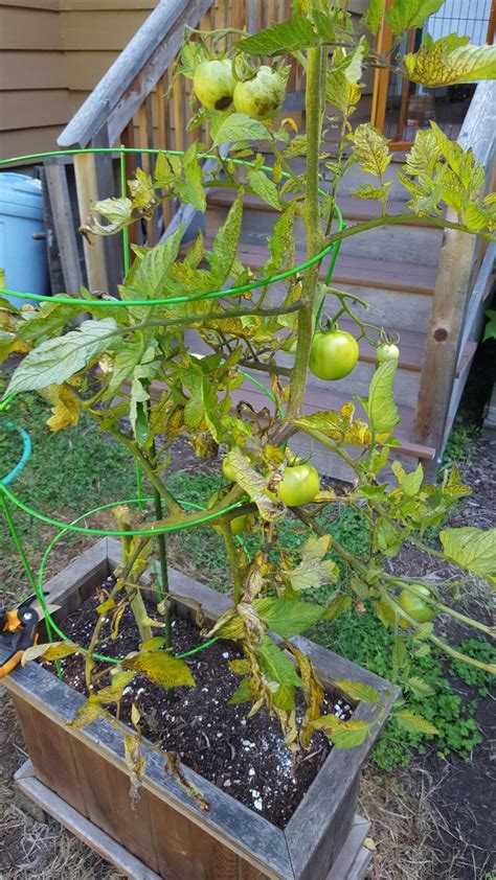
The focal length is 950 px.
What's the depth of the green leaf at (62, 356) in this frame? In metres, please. about 1.0 m
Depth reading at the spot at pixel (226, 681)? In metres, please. about 1.7 m
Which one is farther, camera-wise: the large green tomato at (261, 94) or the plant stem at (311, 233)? the plant stem
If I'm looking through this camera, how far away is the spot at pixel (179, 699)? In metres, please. about 1.7 m
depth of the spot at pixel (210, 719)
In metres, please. about 1.7 m
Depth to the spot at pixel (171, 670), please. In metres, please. about 1.3 m
